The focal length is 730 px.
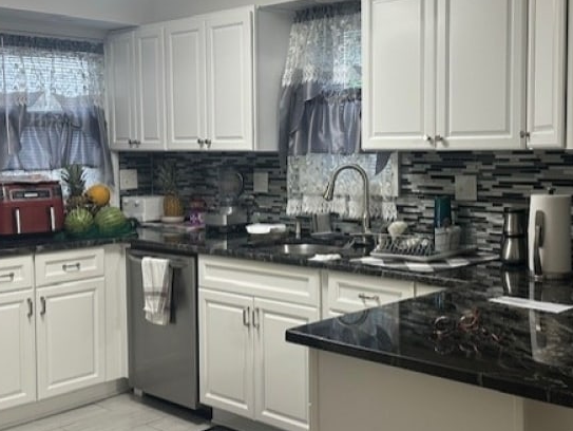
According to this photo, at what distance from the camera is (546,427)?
1.61 m

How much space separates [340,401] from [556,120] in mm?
1228

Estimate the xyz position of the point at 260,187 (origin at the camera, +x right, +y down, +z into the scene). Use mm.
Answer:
(-154, -166, 4301)

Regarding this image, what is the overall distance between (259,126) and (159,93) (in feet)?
2.72

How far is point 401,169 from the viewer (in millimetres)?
3544

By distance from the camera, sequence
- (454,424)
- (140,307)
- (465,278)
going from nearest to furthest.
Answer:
(454,424), (465,278), (140,307)

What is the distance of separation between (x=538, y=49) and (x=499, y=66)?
0.27 meters

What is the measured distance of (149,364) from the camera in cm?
404

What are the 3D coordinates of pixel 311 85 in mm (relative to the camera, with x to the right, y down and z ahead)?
(134, -692, 3831)

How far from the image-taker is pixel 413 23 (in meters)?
3.06

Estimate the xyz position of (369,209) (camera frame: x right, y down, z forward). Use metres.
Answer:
(0.42, -0.03, 3.65)

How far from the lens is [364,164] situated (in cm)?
370

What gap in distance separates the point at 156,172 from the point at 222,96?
3.94 ft

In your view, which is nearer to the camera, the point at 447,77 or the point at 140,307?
the point at 447,77

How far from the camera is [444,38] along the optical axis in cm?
295

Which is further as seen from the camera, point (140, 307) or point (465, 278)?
point (140, 307)

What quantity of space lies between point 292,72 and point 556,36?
1.77m

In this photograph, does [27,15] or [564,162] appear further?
[27,15]

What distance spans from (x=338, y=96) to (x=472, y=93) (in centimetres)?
100

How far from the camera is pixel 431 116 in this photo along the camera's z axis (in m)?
3.02

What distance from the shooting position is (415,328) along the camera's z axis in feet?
6.35

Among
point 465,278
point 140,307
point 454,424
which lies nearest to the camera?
point 454,424

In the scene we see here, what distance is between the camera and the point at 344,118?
3713 millimetres
